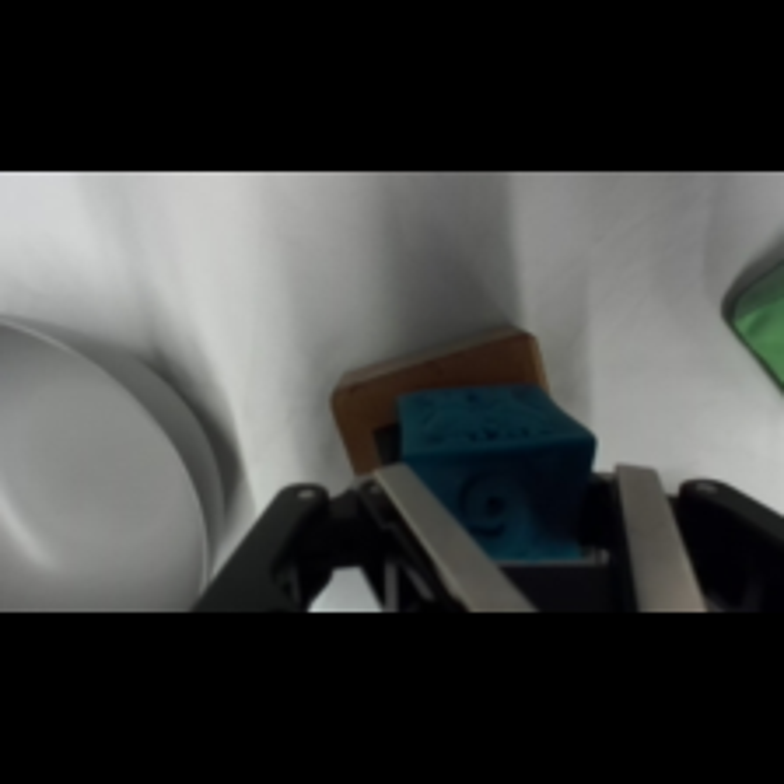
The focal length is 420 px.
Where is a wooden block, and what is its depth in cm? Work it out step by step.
Location: (362, 400)
Opposite edges: (340, 432), (535, 337)
Size in pixels = sqrt((535 - 340)**2 + (432 - 337)**2) = 217 px
Actual size ~ 8.8 cm
Depth = focal length * actual size / size in pixels = 420 * 8.8 / 217 = 17.0 cm
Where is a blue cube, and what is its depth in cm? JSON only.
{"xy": [516, 470], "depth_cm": 12.2}
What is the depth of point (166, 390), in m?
0.183
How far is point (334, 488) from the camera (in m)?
0.226
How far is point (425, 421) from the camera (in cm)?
14.0
